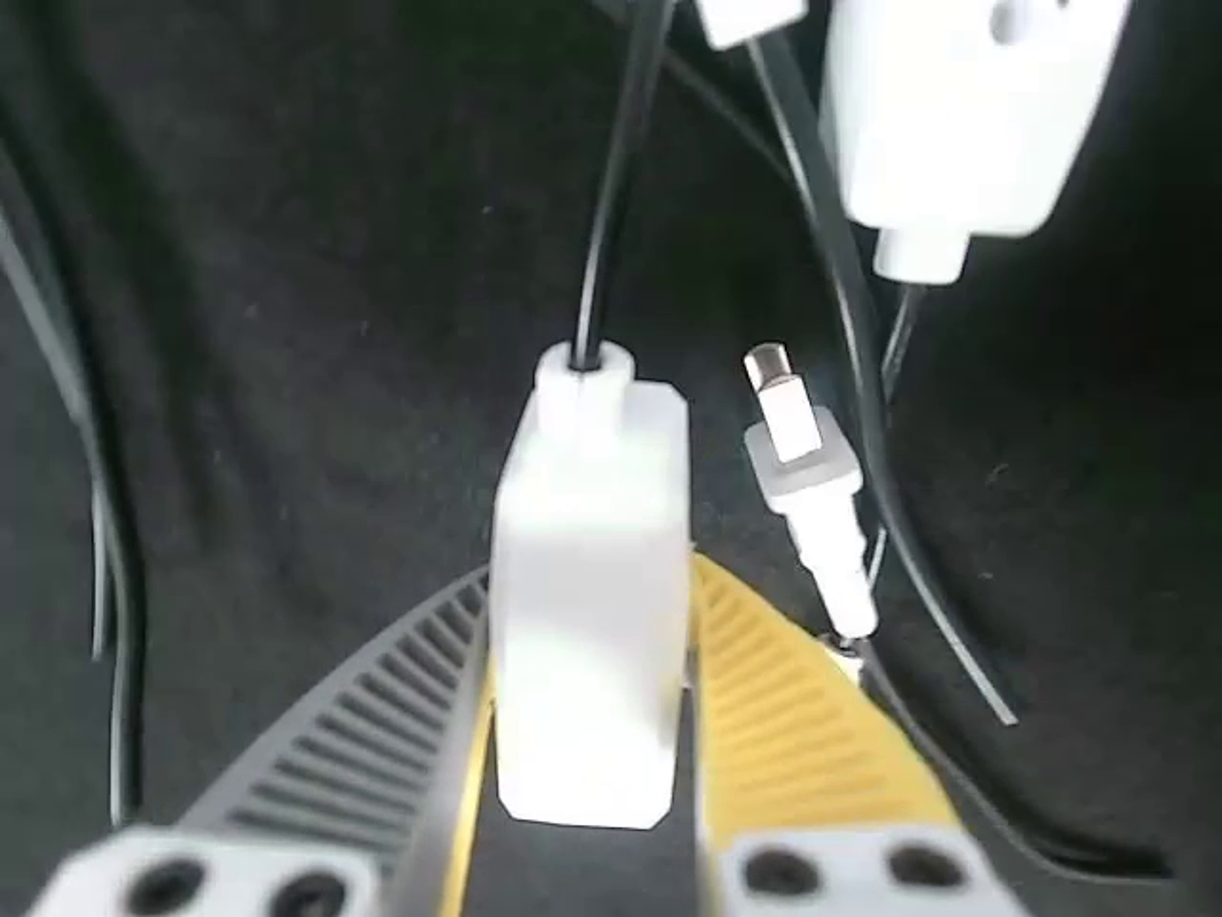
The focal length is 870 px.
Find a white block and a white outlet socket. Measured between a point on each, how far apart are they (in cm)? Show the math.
White block: at (587, 572), depth ≈ 10.0 cm
White outlet socket: at (976, 113), depth ≈ 10.4 cm
Difference across the image ≈ 7.2 cm
Depth difference = 10.4 - 10.0 = 0.4 cm
Straight-line distance = √(difference across the image² + depth difference²) = √(7.2² + 0.4²) = 7.2 cm
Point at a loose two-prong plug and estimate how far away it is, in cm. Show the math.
Position in the image: (799, 467)
Opposite edges: (774, 511), (860, 468)
Apparent size = √((860 - 774)² + (511 - 468)²) = 96 px
Actual size ≈ 1.4 cm
Depth = focal length × actual size / apparent size = 870 × 1.4 / 96 = 12.7 cm
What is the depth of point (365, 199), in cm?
12.4
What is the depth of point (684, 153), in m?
0.123
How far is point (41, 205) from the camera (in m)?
0.122
